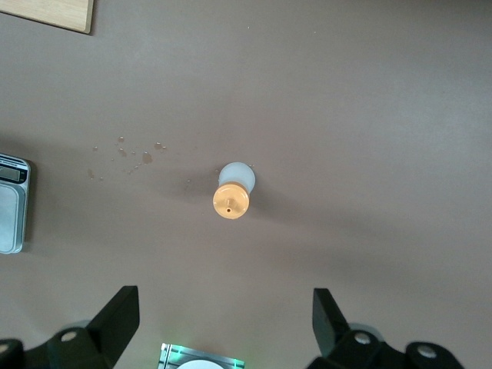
gripper axis vs the sauce at (231, 194): inside 34 millimetres? (Y/N)
Y.

Question for the scene: gripper goes 460 millimetres ahead in its facing direction — is the sauce at (231, 194) still beyond it? (Y/N)
N.

